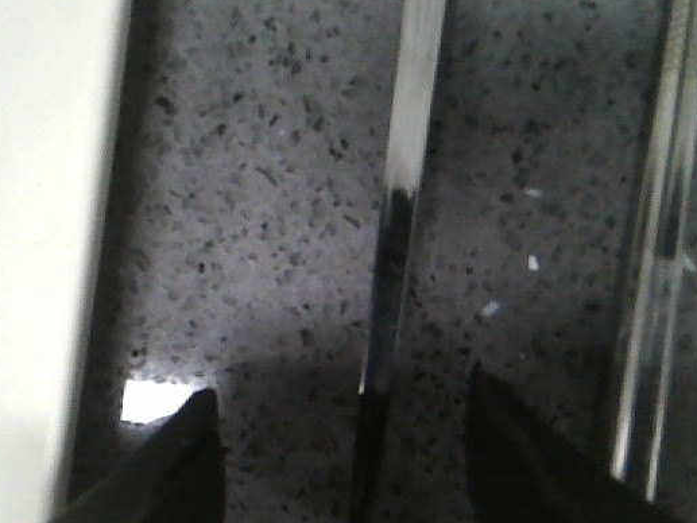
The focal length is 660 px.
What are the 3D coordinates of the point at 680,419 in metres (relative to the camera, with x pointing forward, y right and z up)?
(0.132, 0.064, -0.031)

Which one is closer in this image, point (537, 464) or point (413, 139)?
point (537, 464)

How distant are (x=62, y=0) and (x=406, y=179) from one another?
7.7cm

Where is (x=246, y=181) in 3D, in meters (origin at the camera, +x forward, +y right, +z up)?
(0.132, -0.020, 0.016)

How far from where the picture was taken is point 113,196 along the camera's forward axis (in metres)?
0.132

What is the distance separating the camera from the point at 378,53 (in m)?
0.132

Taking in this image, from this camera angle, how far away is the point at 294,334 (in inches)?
5.18

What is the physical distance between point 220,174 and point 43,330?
46 mm

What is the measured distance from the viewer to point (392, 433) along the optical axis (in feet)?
0.431

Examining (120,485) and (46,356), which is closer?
(120,485)

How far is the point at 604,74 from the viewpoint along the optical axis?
13.2cm

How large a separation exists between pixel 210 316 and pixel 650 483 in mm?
91

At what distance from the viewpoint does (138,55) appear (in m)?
0.132

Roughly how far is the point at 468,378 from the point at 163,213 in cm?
6.9

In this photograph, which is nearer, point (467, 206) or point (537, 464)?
point (537, 464)

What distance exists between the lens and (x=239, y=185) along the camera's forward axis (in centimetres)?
13.2

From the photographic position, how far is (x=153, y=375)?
13.1 cm

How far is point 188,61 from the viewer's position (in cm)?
13.2

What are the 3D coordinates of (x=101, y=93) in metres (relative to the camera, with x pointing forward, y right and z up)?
(0.120, -0.045, 0.031)

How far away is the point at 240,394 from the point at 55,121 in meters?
0.065

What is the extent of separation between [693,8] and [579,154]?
0.117 feet
